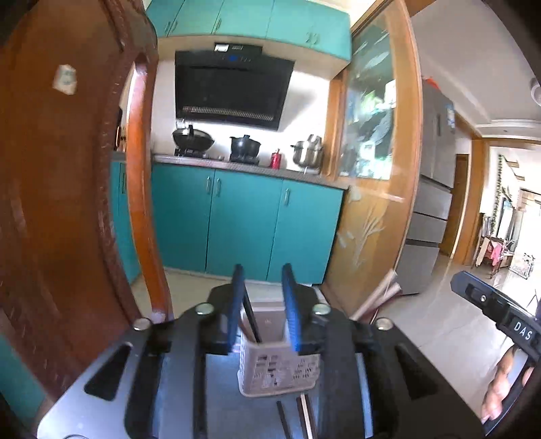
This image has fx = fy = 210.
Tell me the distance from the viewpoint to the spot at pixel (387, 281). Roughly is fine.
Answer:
Close to 0.21 metres.
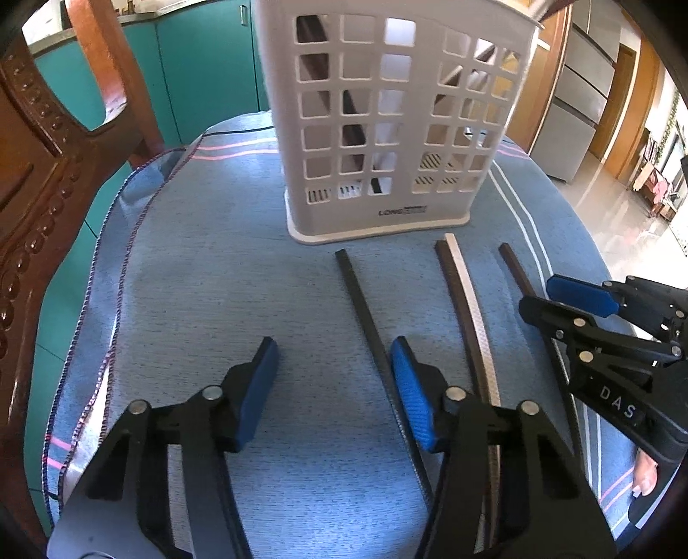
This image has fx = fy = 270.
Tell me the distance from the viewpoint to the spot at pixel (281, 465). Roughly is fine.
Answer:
Close to 0.09 metres.
